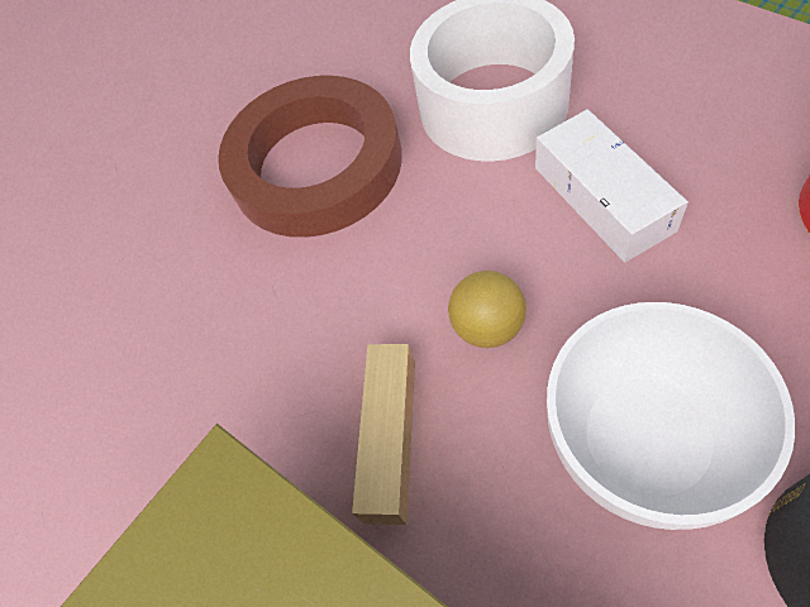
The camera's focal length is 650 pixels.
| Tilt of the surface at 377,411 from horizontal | 0 degrees |
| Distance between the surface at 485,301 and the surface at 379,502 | 11 centimeters |
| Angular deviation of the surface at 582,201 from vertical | 0 degrees |
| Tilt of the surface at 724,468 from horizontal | 49 degrees |
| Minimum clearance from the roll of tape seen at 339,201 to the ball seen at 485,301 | 9 centimeters |
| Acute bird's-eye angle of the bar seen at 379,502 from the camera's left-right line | 87 degrees |
